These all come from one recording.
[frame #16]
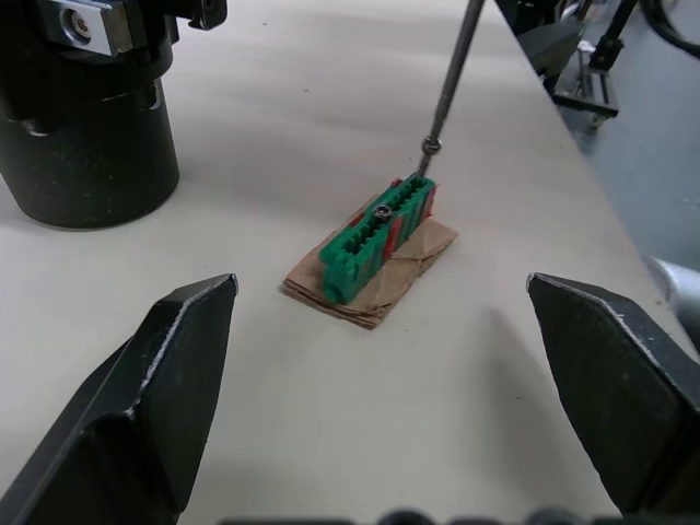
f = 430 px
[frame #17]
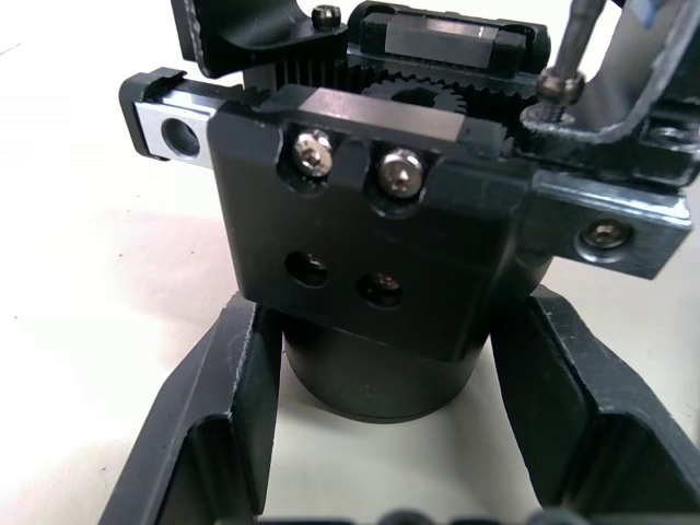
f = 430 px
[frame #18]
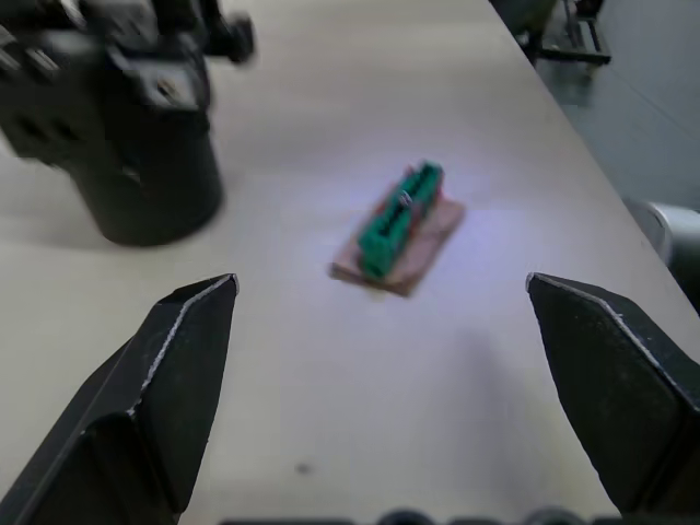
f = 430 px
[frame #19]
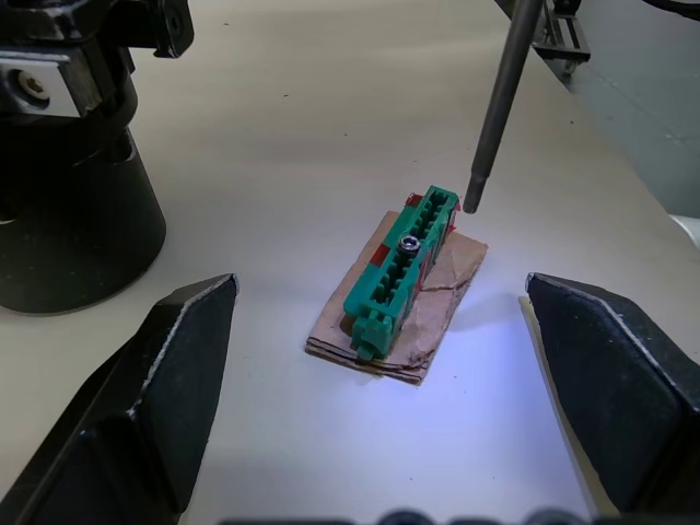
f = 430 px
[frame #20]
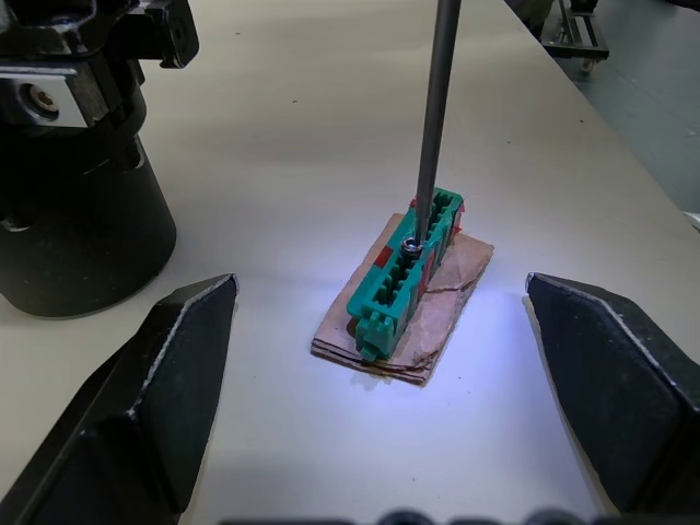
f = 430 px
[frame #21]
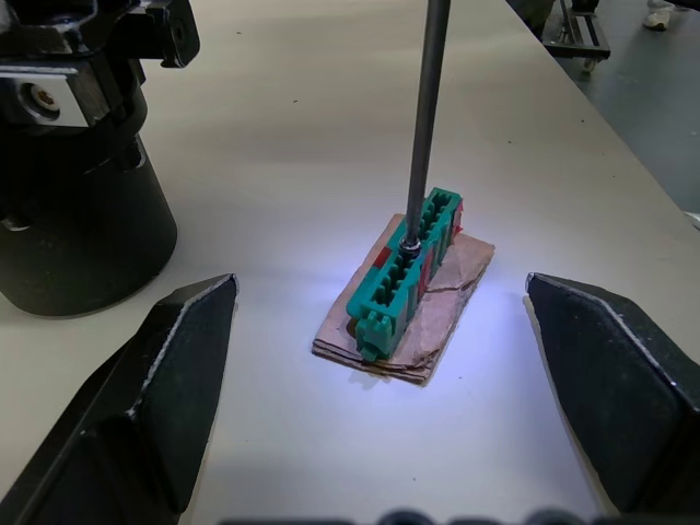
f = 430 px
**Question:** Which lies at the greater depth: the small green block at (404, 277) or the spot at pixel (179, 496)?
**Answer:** small green block at (404, 277)

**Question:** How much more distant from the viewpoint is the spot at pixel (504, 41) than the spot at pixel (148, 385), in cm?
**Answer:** 15.4

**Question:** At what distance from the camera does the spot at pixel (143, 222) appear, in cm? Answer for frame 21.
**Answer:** 10.6

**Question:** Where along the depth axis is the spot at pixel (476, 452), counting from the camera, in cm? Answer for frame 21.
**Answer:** 8.0

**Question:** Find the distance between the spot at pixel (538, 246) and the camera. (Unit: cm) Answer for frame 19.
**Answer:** 11.5

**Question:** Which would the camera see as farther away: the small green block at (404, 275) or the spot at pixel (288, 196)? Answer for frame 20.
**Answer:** spot at pixel (288, 196)

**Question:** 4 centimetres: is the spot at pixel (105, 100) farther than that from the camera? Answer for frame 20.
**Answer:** yes

